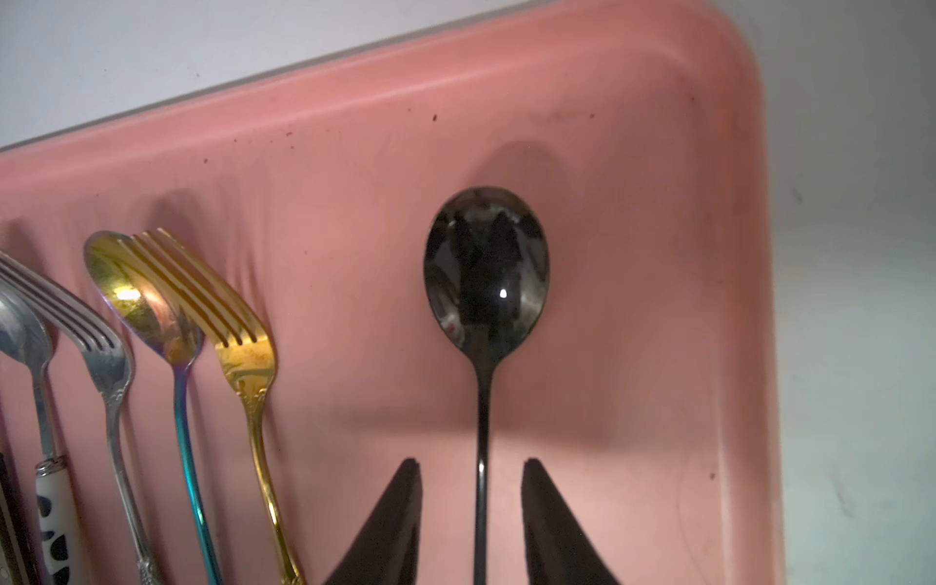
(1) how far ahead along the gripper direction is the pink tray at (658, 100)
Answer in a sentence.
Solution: To be level with the pink tray at (658, 100), the gripper must still advance 52 mm.
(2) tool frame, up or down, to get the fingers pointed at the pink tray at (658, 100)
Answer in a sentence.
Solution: To aim directly at the pink tray at (658, 100), the end effector must shift, in its own frame, up.
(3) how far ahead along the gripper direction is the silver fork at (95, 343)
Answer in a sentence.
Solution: To be level with the silver fork at (95, 343), the gripper must still advance 59 mm.
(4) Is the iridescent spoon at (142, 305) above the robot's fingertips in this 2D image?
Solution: Yes.
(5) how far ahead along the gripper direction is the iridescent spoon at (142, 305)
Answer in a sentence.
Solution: To be level with the iridescent spoon at (142, 305), the gripper must still advance 48 mm.
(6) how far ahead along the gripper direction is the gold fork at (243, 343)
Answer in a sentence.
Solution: To be level with the gold fork at (243, 343), the gripper must still advance 44 mm.
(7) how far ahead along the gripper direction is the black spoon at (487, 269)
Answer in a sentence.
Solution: To be level with the black spoon at (487, 269), the gripper must still advance 22 mm.
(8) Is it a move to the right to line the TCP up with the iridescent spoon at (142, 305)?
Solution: No.
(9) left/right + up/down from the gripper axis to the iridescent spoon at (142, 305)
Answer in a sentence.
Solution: The alignment correction needed for the iridescent spoon at (142, 305) in the gripper's own frame is 128 mm left and 26 mm up.
